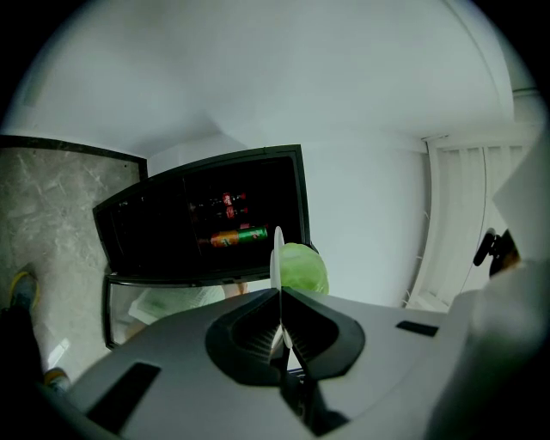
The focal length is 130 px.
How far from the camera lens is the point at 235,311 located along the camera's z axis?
0.059m
